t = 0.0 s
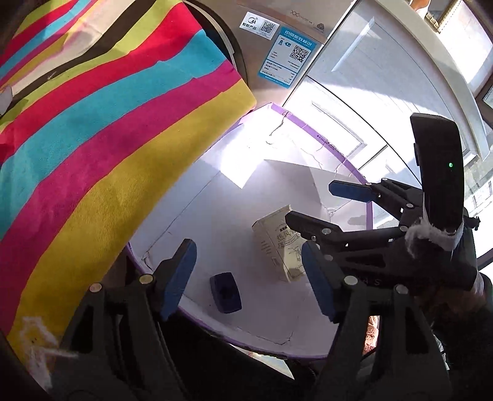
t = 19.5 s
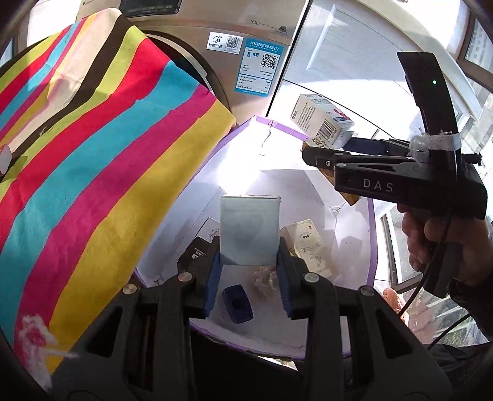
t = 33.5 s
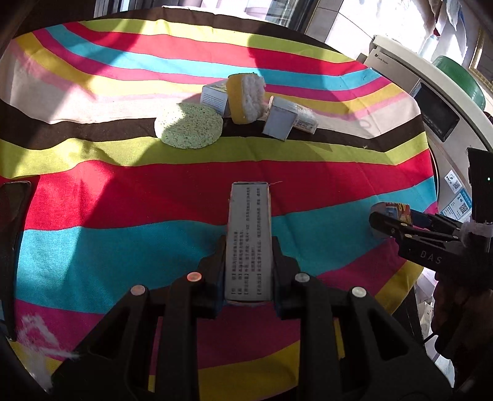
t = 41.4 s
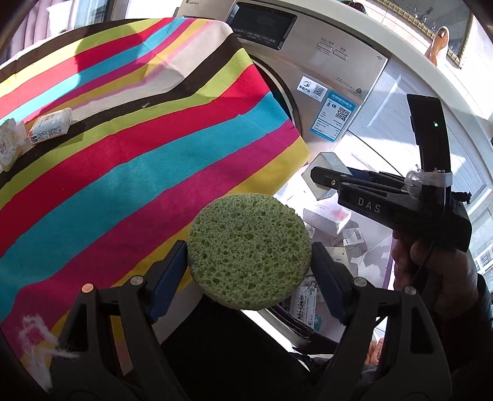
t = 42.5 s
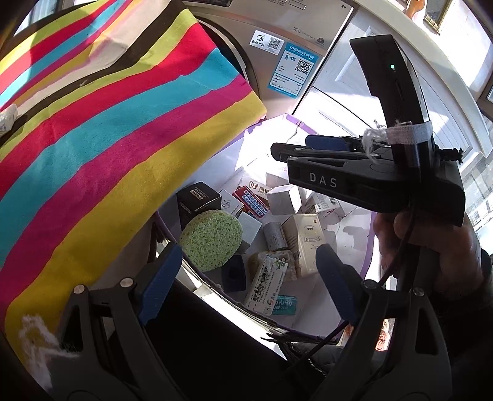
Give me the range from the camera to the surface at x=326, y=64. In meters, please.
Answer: 0.319
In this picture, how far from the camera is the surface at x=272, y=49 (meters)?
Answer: 0.280
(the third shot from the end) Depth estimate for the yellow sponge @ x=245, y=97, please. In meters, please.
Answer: 0.201
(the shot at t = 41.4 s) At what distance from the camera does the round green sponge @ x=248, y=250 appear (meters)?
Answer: 0.101
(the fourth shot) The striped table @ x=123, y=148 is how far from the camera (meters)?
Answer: 0.183
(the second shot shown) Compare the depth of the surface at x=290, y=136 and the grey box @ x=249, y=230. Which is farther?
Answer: surface at x=290, y=136
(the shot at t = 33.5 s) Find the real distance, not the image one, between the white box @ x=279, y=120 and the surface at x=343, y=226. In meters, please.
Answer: 0.141
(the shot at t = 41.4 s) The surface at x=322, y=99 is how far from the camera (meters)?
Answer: 0.347
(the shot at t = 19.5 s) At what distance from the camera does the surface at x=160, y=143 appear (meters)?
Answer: 0.159
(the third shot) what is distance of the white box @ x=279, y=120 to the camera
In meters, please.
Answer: 0.216
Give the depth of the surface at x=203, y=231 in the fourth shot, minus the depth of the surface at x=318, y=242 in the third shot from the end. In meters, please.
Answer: -0.049
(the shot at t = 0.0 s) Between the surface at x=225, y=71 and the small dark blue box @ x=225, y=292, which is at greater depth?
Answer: surface at x=225, y=71
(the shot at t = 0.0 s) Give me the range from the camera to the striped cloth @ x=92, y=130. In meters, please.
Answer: 0.109
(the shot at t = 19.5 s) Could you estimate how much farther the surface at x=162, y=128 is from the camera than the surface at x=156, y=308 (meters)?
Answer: 0.106
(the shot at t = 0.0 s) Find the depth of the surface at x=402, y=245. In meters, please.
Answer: 0.080
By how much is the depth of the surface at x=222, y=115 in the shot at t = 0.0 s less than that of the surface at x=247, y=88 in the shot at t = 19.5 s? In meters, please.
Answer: 0.075
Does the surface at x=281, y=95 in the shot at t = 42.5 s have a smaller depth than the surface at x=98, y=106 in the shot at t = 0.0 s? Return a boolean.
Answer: False
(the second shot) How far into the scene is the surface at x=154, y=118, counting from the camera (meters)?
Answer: 0.177
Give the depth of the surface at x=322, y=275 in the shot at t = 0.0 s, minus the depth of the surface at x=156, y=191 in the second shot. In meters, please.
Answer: -0.055
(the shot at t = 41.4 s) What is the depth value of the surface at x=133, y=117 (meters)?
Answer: 0.222
